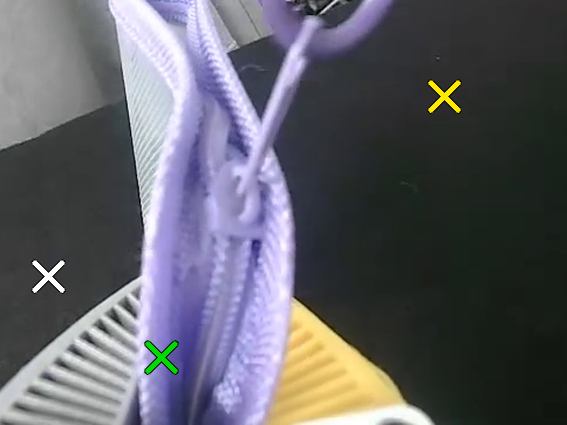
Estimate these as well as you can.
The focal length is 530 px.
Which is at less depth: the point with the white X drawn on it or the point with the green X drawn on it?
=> The point with the green X drawn on it.
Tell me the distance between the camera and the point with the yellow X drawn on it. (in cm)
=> 33.5 cm.
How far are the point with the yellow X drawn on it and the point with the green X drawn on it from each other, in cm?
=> 29.3 cm.
